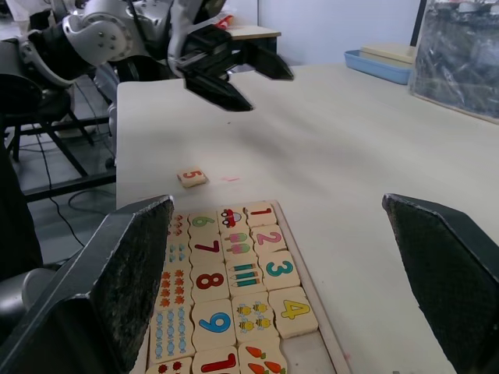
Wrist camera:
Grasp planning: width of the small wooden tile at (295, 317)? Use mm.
about 25 mm
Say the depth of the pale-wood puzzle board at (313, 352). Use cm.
about 19.1 cm
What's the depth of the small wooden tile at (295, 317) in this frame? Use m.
about 0.207 m
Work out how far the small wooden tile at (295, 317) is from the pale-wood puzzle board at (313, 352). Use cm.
about 2.4 cm
